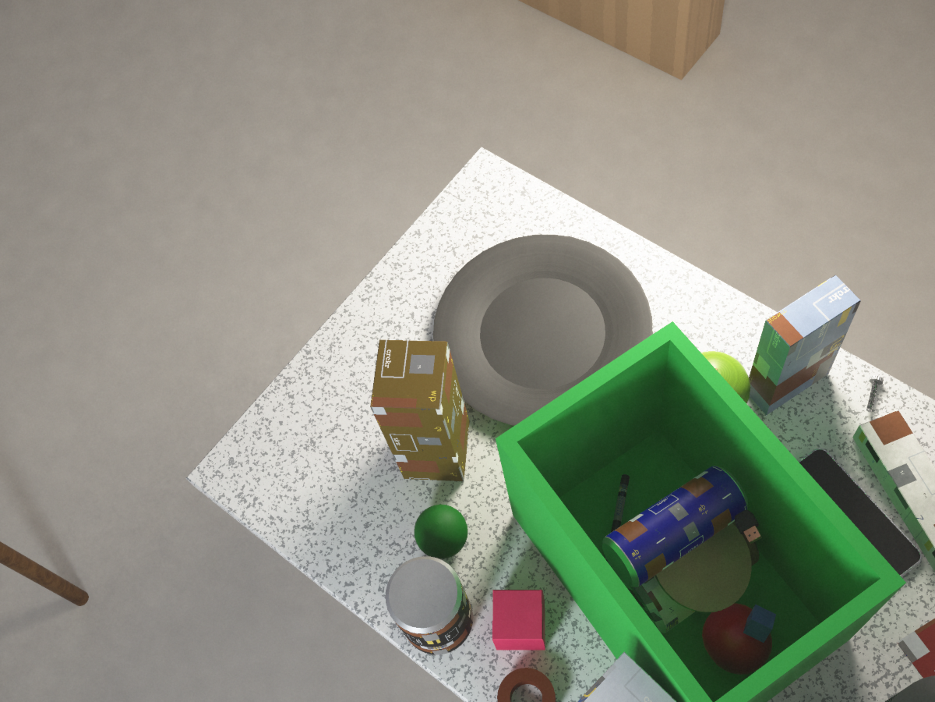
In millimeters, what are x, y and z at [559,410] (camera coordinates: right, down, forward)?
(83, 54, 968)

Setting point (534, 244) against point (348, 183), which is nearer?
point (534, 244)

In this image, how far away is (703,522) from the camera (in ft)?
3.176

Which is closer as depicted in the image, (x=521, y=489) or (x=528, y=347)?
(x=521, y=489)

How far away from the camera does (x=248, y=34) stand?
2570 mm

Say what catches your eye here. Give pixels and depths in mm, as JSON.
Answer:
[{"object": "plate", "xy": [538, 321], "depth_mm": 1256}, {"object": "ball", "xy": [440, 531], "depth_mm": 1100}]

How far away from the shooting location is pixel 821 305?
3.429 feet

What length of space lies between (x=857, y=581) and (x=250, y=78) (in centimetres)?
198.3

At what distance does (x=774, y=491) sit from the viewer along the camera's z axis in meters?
0.971

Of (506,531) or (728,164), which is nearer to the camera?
(506,531)

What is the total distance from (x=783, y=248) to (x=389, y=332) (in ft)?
3.775

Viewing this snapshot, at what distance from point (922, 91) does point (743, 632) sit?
1.677m

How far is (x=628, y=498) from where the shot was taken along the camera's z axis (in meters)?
1.148

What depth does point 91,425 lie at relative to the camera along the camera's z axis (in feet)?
7.017

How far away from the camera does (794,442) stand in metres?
1.159

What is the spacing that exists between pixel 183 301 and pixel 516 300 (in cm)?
117.7

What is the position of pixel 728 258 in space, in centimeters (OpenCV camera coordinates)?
(52.4, -18.6, 215.1)

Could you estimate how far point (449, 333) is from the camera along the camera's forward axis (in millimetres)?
1251
